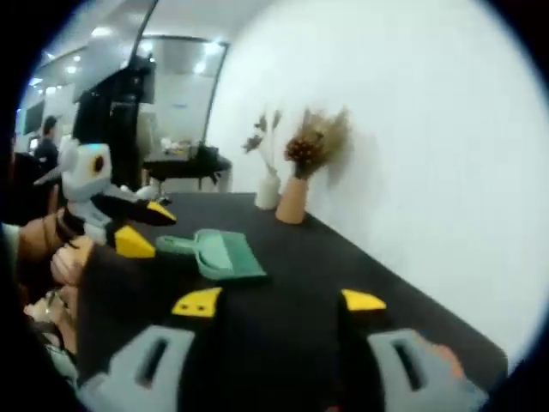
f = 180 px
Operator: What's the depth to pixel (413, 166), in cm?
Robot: 35.6 centimeters
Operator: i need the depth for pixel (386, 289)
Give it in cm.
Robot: 33.0 centimeters
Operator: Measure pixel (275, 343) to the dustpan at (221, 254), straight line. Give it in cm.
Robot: 18.8 centimeters
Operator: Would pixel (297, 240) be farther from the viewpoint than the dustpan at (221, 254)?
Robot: yes
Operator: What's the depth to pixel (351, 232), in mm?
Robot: 526 millimeters
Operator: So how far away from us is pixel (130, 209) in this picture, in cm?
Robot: 17.8 centimeters
